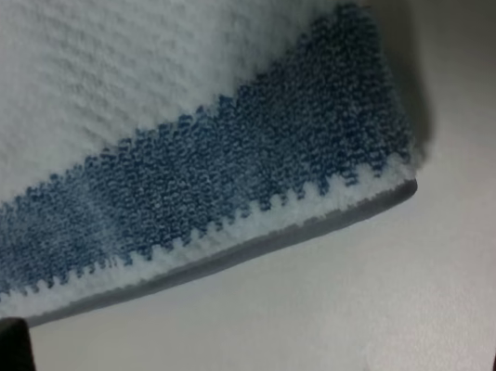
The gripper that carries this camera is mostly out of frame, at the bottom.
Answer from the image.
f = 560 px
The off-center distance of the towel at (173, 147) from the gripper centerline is 0.029 metres to the left.
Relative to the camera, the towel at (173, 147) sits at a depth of 0.215 metres.
